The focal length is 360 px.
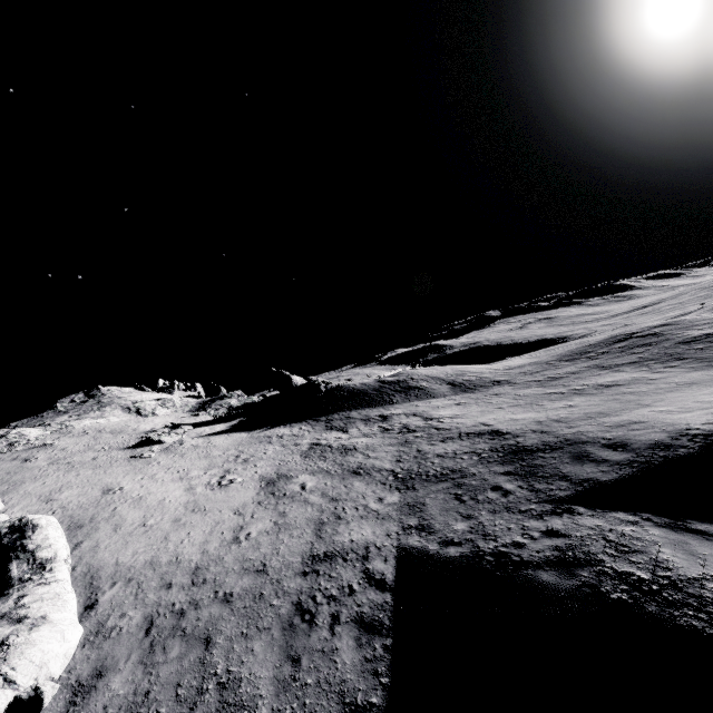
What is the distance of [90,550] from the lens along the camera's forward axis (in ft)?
41.9

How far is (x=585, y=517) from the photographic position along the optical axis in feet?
27.3

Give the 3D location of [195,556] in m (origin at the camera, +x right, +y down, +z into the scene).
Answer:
(-5.20, 6.46, 11.52)

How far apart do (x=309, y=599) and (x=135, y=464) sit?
763 inches

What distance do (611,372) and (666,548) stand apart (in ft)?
60.8

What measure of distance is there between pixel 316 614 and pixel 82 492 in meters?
16.8

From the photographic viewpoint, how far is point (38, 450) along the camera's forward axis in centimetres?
2766

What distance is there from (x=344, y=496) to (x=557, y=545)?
8.10 m

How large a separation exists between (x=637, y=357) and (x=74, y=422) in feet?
159

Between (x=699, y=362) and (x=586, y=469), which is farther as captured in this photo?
(x=699, y=362)

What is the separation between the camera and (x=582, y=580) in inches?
247

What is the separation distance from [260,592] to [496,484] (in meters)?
7.63

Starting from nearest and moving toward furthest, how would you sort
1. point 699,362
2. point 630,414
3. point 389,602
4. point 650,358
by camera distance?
point 389,602 < point 630,414 < point 699,362 < point 650,358

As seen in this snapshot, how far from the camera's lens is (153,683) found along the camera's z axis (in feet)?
24.3

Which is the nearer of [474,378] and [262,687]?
[262,687]

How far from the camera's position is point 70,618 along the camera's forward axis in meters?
9.22

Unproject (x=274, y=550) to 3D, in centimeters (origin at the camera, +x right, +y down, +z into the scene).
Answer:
(-252, 599, 1098)

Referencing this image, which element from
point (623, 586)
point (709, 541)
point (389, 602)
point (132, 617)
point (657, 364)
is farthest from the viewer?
point (657, 364)

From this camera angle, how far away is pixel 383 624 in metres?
7.55

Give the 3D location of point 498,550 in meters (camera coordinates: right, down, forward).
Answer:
(3.20, 4.38, 8.04)

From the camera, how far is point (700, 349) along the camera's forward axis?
20.5 metres

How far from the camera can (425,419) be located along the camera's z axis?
23.8 metres

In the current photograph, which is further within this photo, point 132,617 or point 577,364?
point 577,364
